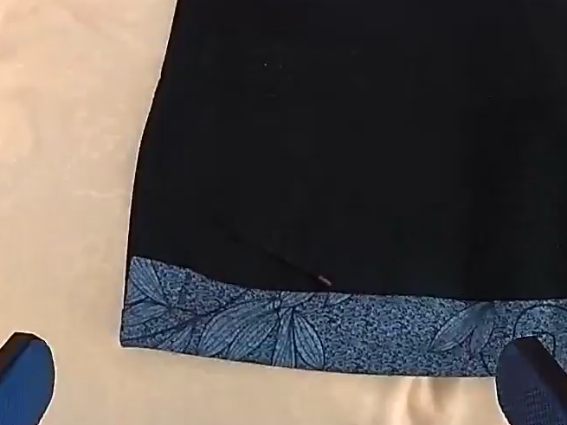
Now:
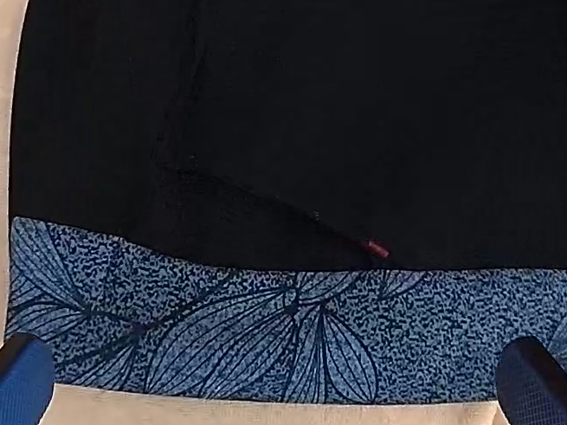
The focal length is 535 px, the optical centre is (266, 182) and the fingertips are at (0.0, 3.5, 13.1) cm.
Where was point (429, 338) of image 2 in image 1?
[353, 330]
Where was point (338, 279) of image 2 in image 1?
[302, 295]
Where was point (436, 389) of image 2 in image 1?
[360, 363]
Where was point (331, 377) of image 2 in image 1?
[297, 348]
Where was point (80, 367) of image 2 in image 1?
[163, 336]
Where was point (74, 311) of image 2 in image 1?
[162, 306]
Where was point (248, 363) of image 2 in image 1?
[252, 336]
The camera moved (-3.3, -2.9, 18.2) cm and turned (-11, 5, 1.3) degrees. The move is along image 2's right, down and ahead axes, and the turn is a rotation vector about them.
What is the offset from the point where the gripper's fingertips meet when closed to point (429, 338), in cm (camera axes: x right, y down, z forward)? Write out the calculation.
Match in image 1: (353, 330)
Lens distortion: large, but it has little effect on this depth
With the camera's turn undone = (353, 330) rotated by (11, -5, -1.3) degrees = (305, 221)
Shift in x = 305 - 429 = -124 px
Pixels from centre = 305 - 266 = 39 px
Depth = (focal length * move right - pixels from centre * move ahead) / shift = (535 * (-3.3) - 39 * 18.2) / (-124) = (-1765.5 - 709.8) / (-124) = -2475.3 / (-124) = 20.0 cm
Right of the camera ~ 6.5 cm
Down from the camera ~ 6.2 cm
From the fingertips = (right, down, depth) - fingertips = (6.5, 6.2, 20.0) - (0.0, 3.5, 13.1) = (6.5, 2.7, 6.9) cm
Is that point where the fingertips would close? no
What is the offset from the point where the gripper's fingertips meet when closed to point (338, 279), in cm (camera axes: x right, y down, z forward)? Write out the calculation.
Match in image 1: (302, 295)
Lens distortion: small
With the camera's turn undone = (302, 295) rotated by (11, -5, -1.3) degrees = (256, 190)
Shift in y = 190 - 279 = -89 px
Pixels from centre = 190 - 182 = 8 px
Depth = (focal length * move down - pixels from centre * move ahead) / shift = (535 * (-2.9) - 8 * 18.2) / (-89) = (-1551.5 - 145.6) / (-89) = -1697.1 / (-89) = 19.1 cm
Right of the camera = (x - centre x) * depth / focal length = (338 - 266) * 19.1 / 535 = 2.6 cm
Down from the camera = (y - centre y) * depth / focal length = (279 - 182) * 19.1 / 535 = 3.5 cm
From the fingertips = (right, down, depth) - fingertips = (2.6, 3.5, 19.1) - (0.0, 3.5, 13.1) = (2.6, 0.0, 6.0) cm
Is that point where the fingertips would close? no
